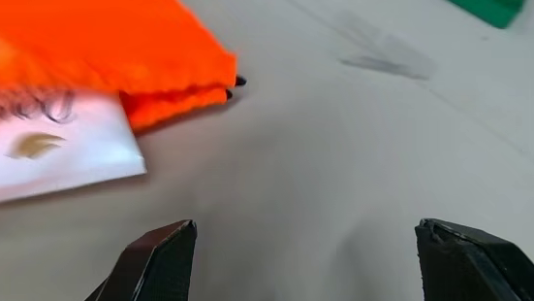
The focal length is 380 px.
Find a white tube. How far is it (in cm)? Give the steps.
Position in the image: (47, 154)
Edges: (37, 98), (55, 190)
Apparent span = √((55 − 37)² + (190 − 98)²) = 94 px
Real span ≈ 3.2 cm
Distance from the camera = focal length × real span / apparent span = 380 × 3.2 / 94 = 12.9 cm
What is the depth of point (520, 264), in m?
0.067
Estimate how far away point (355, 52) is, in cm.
21.7
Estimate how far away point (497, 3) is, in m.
0.276
